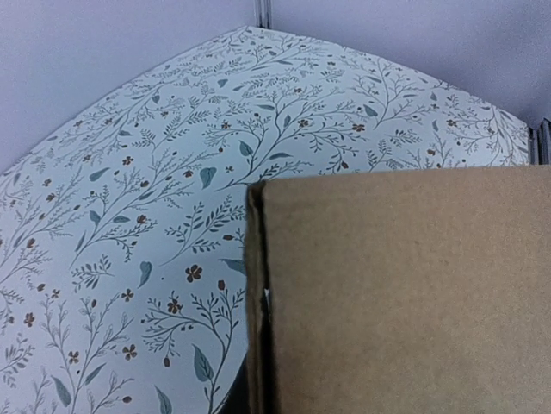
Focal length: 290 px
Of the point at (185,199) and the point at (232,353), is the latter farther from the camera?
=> Nope.
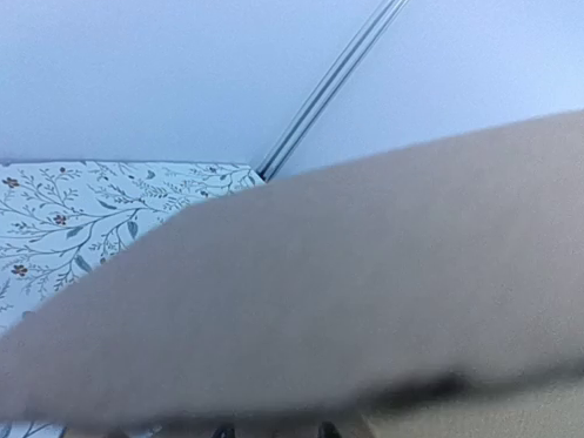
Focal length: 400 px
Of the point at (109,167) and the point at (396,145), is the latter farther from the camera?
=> Yep.
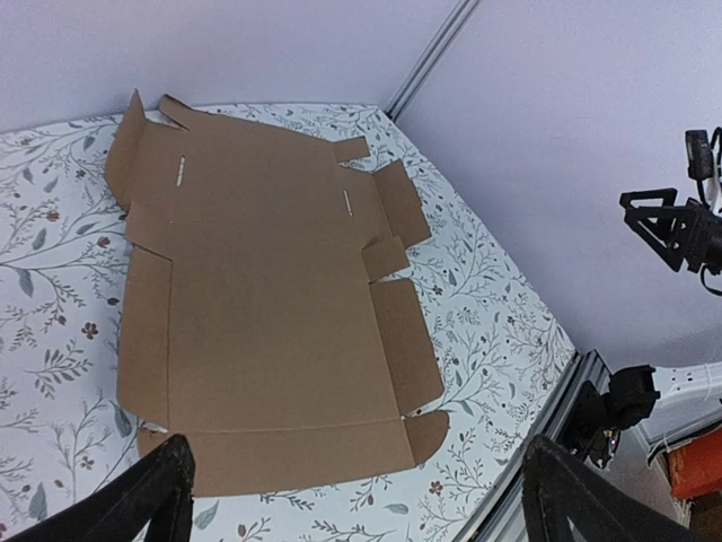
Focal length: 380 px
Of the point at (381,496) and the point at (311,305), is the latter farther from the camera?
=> Yep.
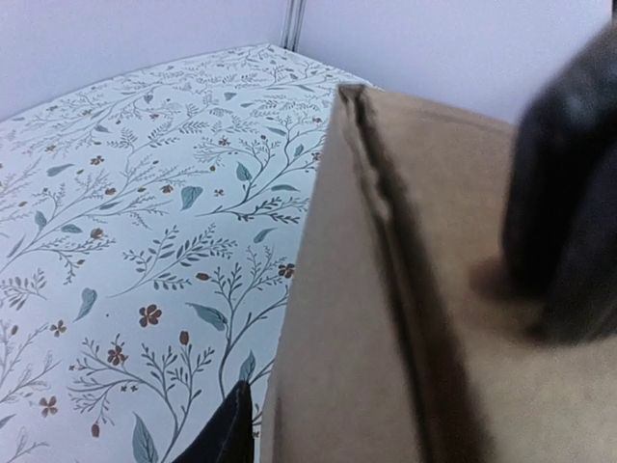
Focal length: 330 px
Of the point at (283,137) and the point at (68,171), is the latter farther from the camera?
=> Nope.
